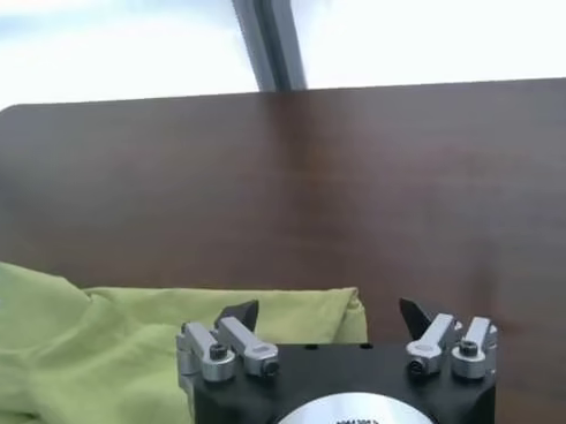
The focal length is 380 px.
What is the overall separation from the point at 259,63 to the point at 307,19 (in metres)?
0.120

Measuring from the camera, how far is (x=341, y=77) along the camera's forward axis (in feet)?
2.364

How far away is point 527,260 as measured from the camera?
0.835 ft

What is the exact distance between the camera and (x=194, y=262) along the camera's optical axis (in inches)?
13.53

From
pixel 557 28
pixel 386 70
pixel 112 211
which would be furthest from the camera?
pixel 386 70

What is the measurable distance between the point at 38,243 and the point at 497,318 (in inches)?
17.86

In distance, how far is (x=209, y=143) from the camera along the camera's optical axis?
0.527 m

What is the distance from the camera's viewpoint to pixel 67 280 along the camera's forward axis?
0.370 m

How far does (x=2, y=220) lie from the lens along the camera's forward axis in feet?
1.630

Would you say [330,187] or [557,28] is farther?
[557,28]

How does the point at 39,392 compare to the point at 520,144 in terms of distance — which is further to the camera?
the point at 520,144

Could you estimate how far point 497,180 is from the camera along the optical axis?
32.7 centimetres

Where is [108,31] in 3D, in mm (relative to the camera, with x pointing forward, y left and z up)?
(795, 348, 363)

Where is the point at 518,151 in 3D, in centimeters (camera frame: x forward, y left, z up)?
(34.9, -22.8, 5.9)

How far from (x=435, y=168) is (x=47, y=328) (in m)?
0.365

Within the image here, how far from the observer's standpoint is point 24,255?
1.386ft

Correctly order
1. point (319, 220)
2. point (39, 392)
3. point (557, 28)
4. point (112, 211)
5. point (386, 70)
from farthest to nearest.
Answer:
point (386, 70) → point (557, 28) → point (112, 211) → point (319, 220) → point (39, 392)

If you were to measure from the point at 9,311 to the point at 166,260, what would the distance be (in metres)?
0.136

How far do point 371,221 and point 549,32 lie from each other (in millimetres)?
499

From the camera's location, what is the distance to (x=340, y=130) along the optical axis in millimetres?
465

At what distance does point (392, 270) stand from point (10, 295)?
1.104 ft

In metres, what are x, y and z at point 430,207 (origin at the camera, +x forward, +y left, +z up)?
(0.321, -0.129, 0.004)

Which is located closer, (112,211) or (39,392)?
(39,392)
